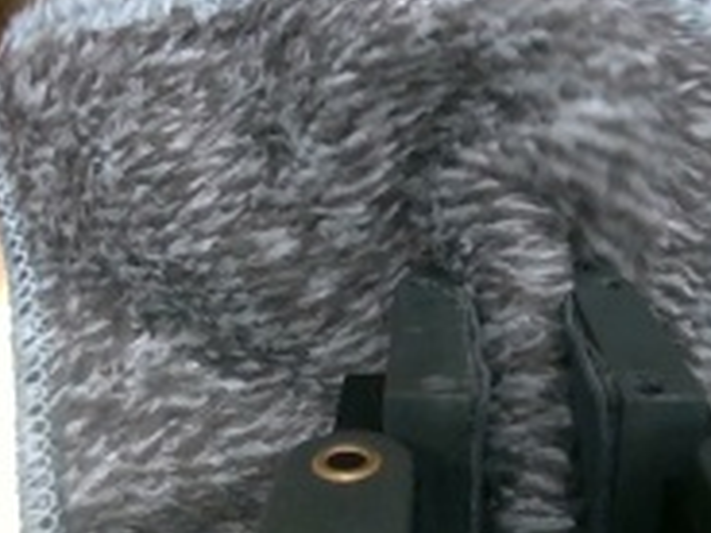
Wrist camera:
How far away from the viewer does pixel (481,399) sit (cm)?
8 cm
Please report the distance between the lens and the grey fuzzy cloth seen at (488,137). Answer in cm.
10 cm
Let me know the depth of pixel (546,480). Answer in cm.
9 cm
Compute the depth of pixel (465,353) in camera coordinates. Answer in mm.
81 mm
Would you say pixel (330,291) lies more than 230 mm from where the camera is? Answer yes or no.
No
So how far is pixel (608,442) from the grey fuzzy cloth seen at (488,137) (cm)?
4 cm
